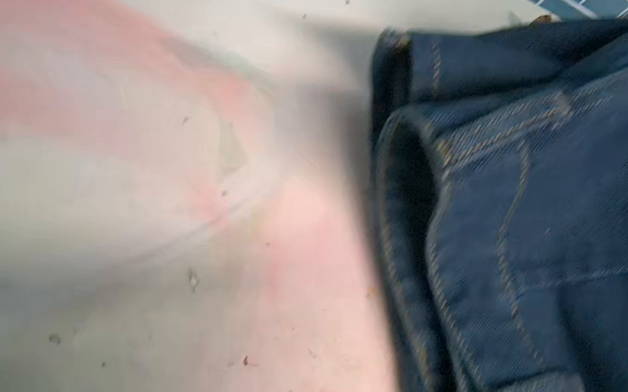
Query: I need to know which is nearer the camera, the denim located at x=592, y=290 or point x=353, y=14.
Result: the denim located at x=592, y=290
Query: How much distance separates the camera from point x=196, y=377? A rough figure will do.
Result: Estimated at 18 cm.
Query: From the camera, how far is point x=140, y=16? A rough figure will do.
Result: I'd say 24 cm.
Query: What's the distance between point x=196, y=377 and the denim located at x=592, y=290? A rough figure will do.
Result: It's about 18 cm.
